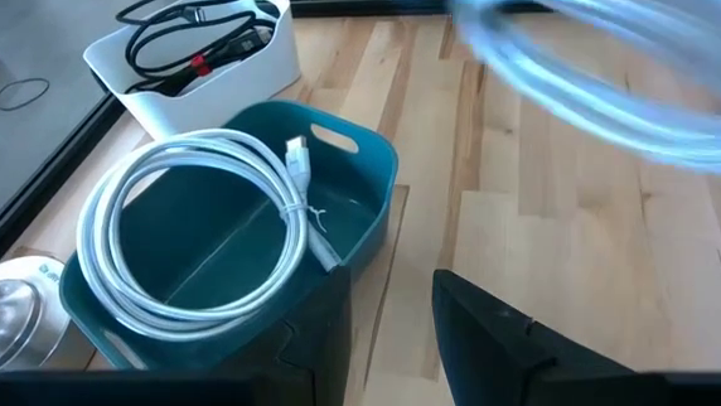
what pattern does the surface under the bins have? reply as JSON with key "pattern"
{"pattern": "wood grain planks"}

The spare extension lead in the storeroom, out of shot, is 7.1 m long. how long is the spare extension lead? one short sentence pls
The spare extension lead is 7.1 m long.

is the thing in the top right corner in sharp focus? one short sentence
No, it's blurry.

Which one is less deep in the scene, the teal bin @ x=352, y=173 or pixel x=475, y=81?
the teal bin @ x=352, y=173

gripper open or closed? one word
Open

